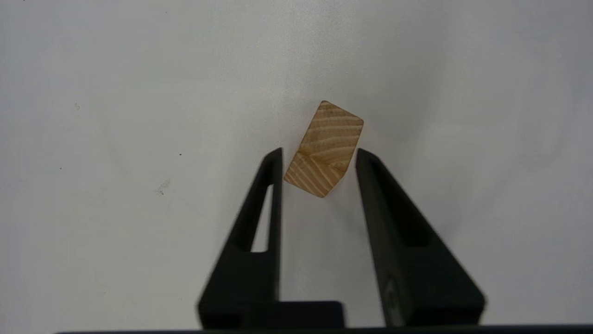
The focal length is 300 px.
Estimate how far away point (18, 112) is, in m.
0.171
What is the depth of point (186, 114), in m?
0.162
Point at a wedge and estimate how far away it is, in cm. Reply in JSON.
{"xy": [324, 148], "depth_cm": 14.1}
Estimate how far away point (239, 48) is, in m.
0.151
